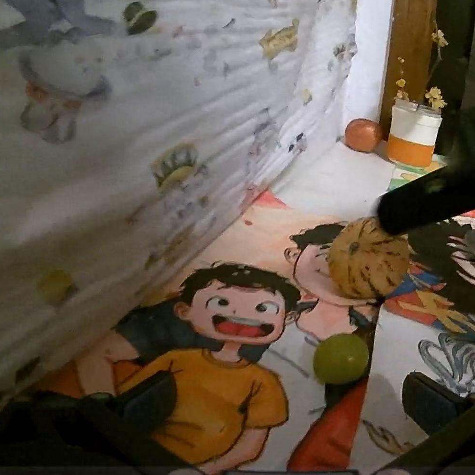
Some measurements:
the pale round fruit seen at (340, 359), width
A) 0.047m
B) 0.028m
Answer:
B
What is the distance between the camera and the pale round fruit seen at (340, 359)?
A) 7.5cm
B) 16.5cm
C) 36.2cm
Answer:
B
